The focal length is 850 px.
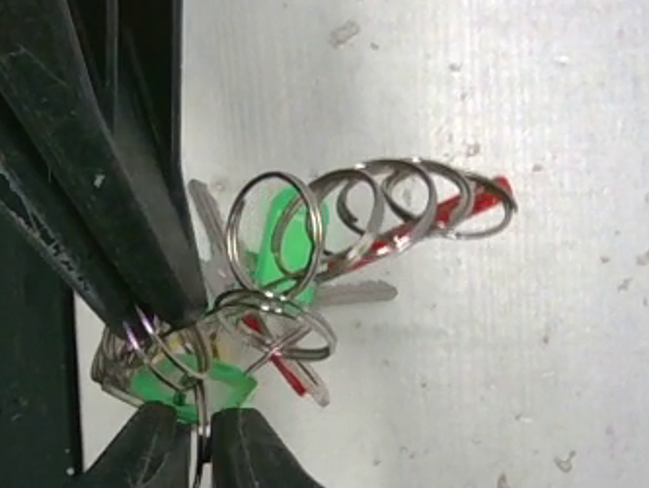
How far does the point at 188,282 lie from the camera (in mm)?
139

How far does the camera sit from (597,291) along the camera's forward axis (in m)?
0.312

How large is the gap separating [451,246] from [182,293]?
19.1 cm

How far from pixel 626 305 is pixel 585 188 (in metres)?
0.043

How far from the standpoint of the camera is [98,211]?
12.6cm

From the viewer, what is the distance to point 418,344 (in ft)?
1.028

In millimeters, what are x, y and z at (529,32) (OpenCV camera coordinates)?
(71, -74, 318)

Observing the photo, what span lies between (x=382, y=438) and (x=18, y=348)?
14.4 cm

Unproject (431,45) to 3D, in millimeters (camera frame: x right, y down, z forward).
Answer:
(37, -70, 319)

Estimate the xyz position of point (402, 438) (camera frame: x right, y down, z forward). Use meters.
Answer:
(0.028, 0.071, 0.311)

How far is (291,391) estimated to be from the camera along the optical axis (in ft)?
1.024

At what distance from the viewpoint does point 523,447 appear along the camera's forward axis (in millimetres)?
310

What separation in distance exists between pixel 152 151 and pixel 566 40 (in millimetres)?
214

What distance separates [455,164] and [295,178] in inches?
2.26

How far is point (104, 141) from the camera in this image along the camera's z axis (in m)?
0.121

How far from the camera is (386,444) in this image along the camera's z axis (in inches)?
12.26

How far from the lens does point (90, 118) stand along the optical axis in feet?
0.390

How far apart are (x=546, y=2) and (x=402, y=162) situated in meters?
0.075
